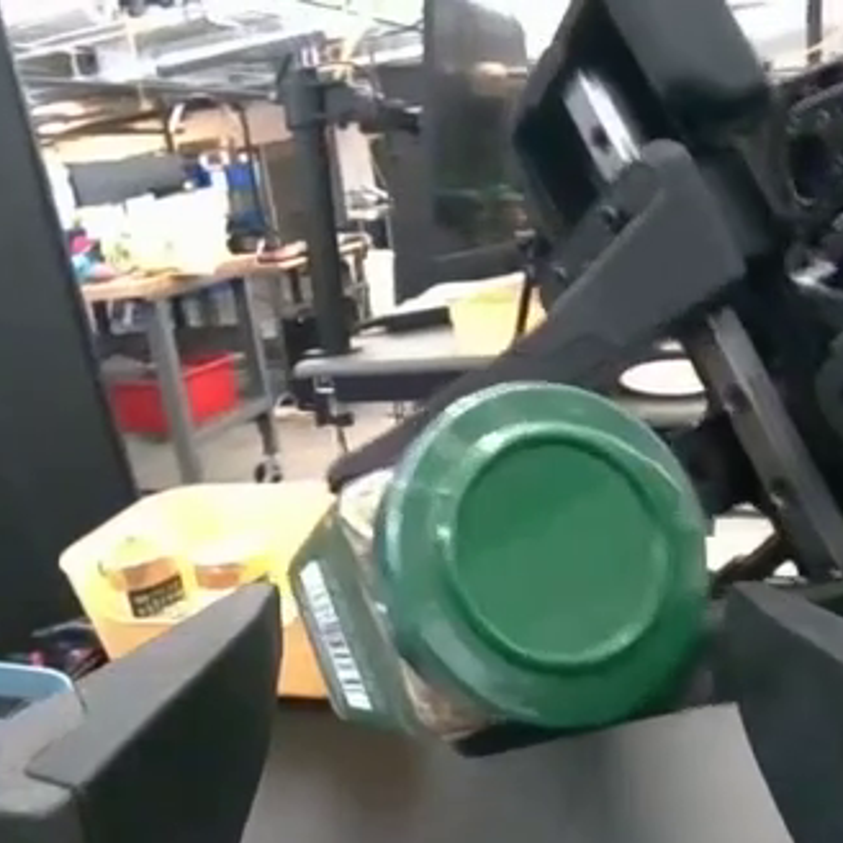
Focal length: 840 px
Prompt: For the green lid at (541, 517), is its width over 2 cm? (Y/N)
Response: Y

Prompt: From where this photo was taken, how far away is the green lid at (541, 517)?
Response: I'd say 11.1 cm.

